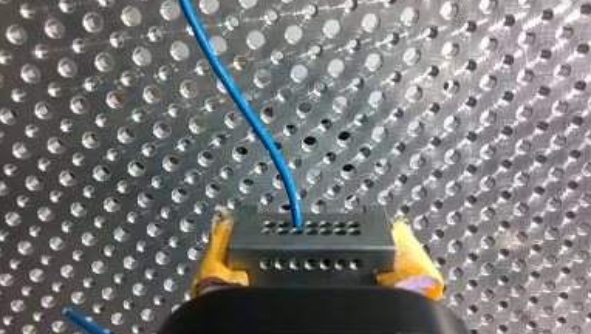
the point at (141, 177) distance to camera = 11 in
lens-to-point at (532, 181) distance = 11 in
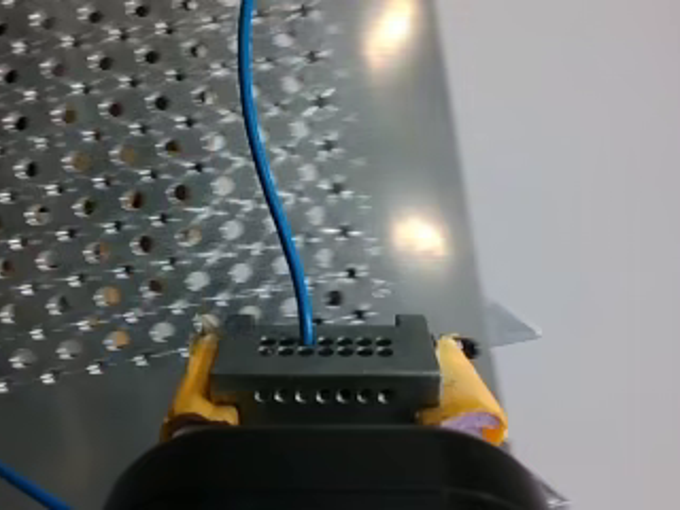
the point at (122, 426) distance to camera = 11 in
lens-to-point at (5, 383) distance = 11 in
